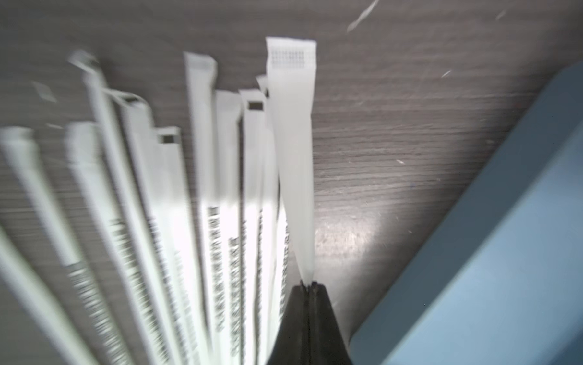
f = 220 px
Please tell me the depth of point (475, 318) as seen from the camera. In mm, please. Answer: 166
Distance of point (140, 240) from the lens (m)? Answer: 0.151
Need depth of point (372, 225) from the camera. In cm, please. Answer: 15.2
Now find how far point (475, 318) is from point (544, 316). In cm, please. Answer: 6.0
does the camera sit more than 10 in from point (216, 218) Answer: No.
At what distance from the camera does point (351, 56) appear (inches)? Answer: 5.0
